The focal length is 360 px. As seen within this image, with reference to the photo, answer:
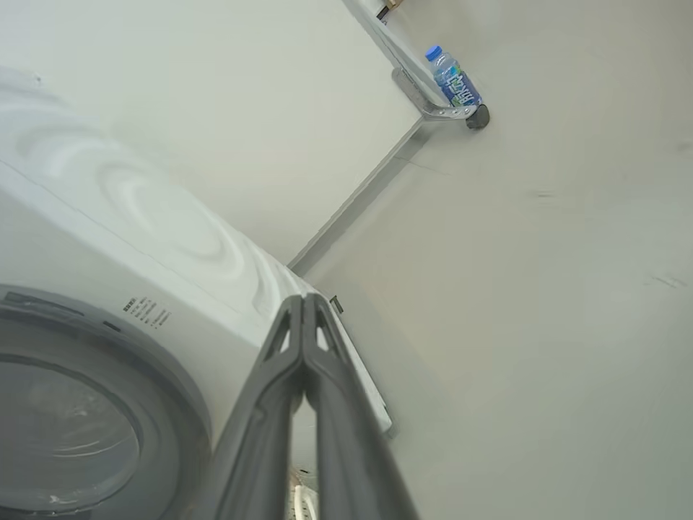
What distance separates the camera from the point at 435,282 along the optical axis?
730 millimetres

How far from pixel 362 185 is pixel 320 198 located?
133mm

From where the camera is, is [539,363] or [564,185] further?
[564,185]

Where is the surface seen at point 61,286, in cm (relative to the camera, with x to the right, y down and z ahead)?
(-29.0, 2.7, 33.4)

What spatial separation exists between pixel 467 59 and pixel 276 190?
77.3cm

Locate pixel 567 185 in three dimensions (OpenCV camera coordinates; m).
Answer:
(0.374, -0.128, 0.650)

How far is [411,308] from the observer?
0.73m

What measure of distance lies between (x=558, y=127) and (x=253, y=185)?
0.70 m

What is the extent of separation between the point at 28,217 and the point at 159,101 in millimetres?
612

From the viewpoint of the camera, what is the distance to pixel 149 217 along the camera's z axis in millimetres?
454

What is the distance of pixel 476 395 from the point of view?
1.773 feet

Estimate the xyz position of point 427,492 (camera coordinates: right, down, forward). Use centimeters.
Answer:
(11.0, 31.8, 50.2)

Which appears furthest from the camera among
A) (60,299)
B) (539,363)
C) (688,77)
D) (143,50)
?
(143,50)

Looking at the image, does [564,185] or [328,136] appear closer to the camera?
[564,185]

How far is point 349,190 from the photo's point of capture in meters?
1.05

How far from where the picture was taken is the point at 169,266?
1.336ft

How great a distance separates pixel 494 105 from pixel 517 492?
85.3 cm

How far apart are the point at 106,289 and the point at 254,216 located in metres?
0.65

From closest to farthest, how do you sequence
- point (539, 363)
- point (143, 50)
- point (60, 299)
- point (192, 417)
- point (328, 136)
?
point (60, 299) < point (192, 417) < point (539, 363) < point (143, 50) < point (328, 136)

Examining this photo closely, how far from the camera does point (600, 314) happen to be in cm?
49.3

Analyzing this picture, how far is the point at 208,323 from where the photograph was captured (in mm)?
399

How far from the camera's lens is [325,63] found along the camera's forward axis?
2.959 feet
